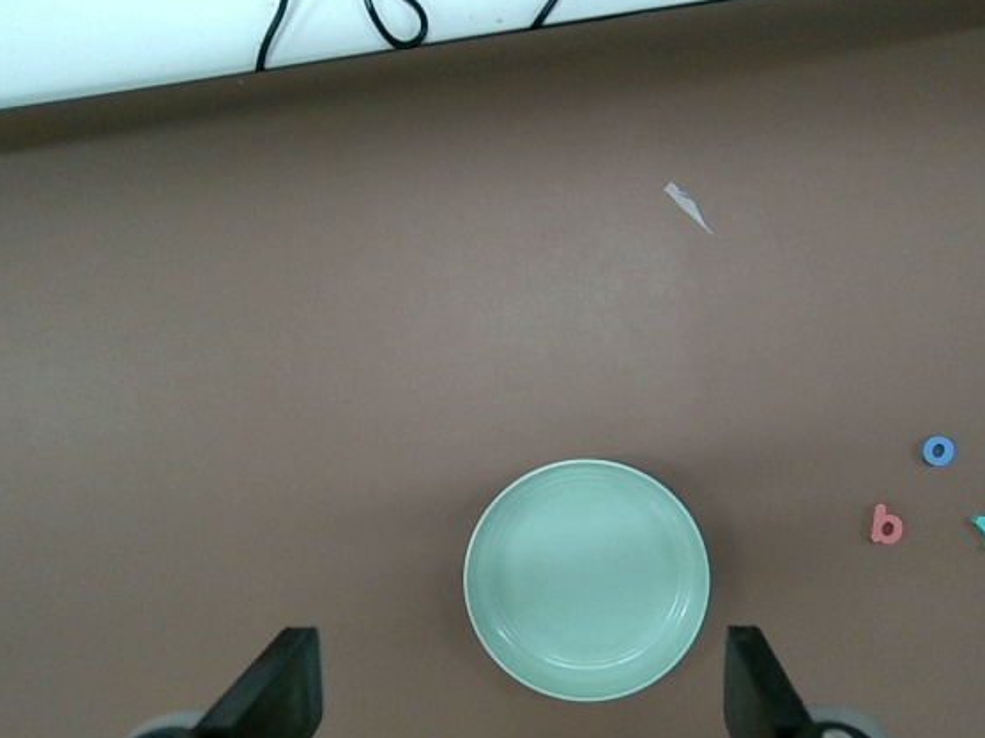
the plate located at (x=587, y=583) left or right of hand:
right
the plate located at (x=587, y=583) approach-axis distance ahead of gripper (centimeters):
40
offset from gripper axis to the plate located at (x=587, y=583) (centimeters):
right by 3 / down by 14
